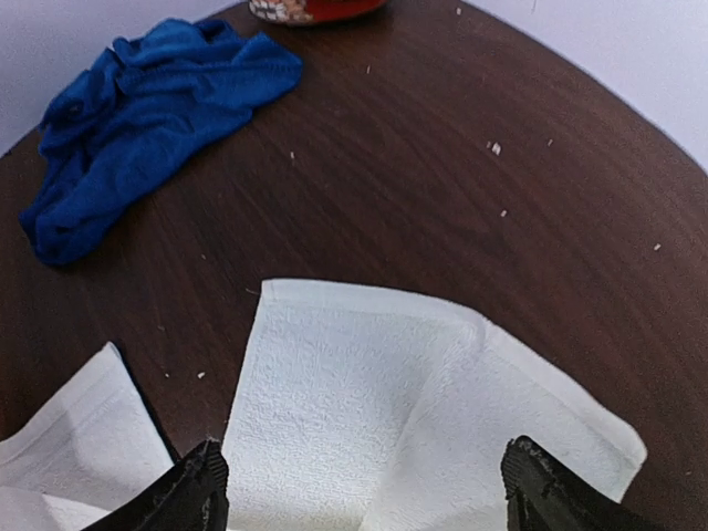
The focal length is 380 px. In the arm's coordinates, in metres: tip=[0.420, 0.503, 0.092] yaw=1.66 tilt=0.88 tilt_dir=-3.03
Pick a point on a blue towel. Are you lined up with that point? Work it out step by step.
Blue towel: pixel (144, 116)
Going straight down, the gripper lands at: (370, 453)
Offset right in the picture ≈ -0.169 m
Offset up in the picture ≈ 0.221 m
Picture right, in the arm's axes = (cos(yaw), sin(yaw)) = (cos(1.66), sin(1.66)) = (-0.089, 0.996)
Picture up, in the arm's axes = (-sin(yaw), cos(yaw)) = (-0.996, -0.089)
Move = offset right × picture right + offset up × picture up = -0.169 × (-0.089, 0.996) + 0.221 × (-0.996, -0.089) = (-0.205, -0.188) m
New position = tip + move = (0.420, 0.503) + (-0.205, -0.188) = (0.215, 0.315) m
Length of the move = √((-0.205)² + (-0.188)²) = 0.278 m
Lined up (within 0.02 m)? 0.278 ≥ 0.02, so no
